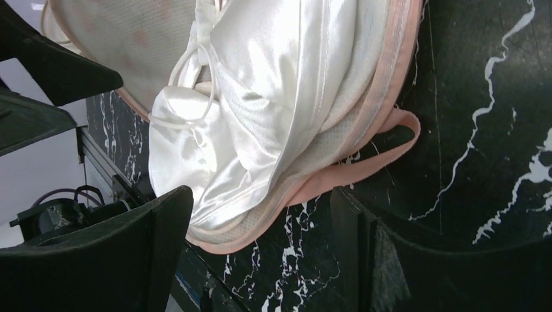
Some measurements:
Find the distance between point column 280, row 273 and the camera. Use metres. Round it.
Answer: Looks like 0.26 m.
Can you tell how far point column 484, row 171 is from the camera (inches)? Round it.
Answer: Around 6 in.
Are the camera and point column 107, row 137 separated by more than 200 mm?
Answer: yes
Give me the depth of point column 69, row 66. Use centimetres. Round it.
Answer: I'd say 26 cm.
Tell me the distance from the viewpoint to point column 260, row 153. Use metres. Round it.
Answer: Maybe 0.21 m.
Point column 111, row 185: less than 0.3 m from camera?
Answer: no
